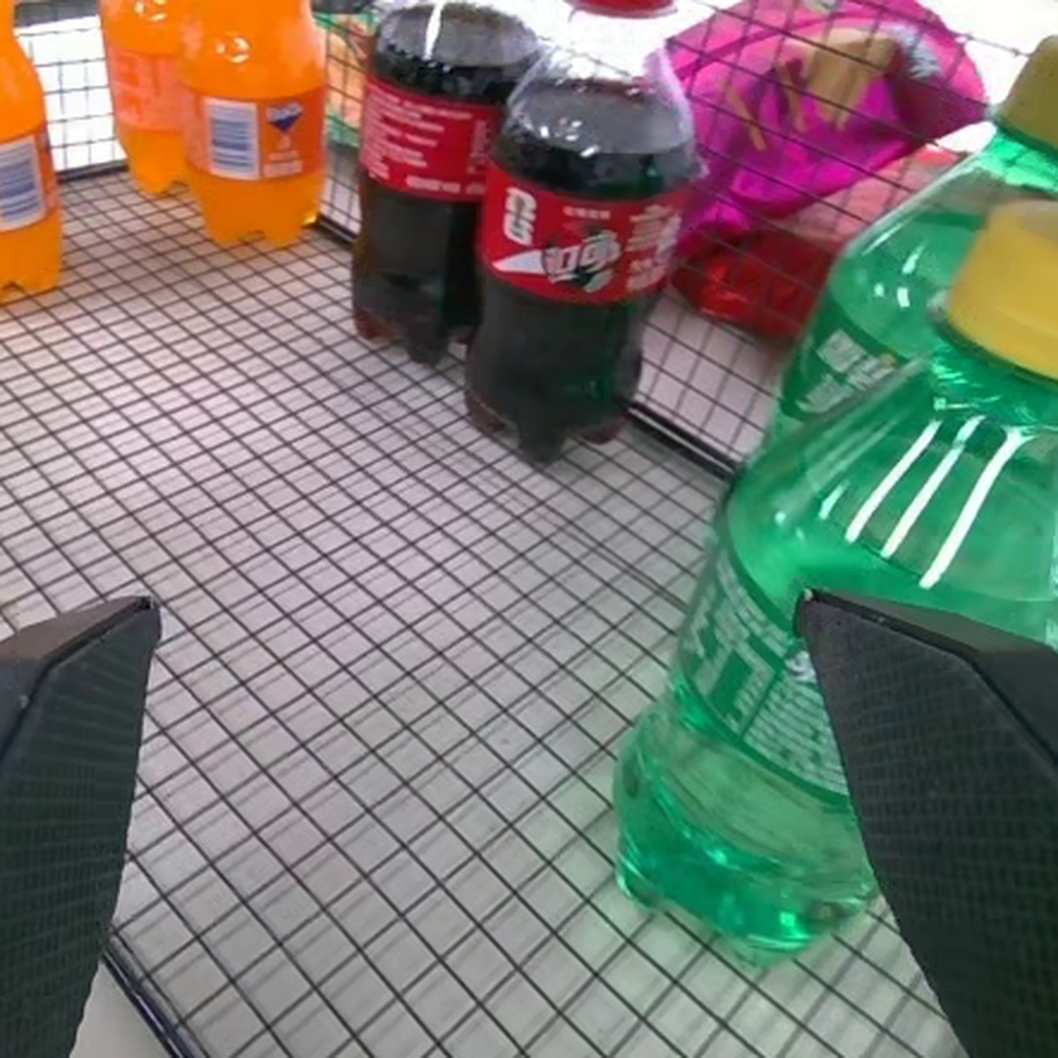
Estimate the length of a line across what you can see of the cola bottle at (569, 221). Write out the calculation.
True size ≈ 6.1 cm
Edge pixels: (483, 196), (672, 251)
Size in pixels = √((672 - 483)² + (251 - 196)²) = 197 px
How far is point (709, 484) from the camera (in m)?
0.35
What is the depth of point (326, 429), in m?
0.34
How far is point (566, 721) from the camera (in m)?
0.26
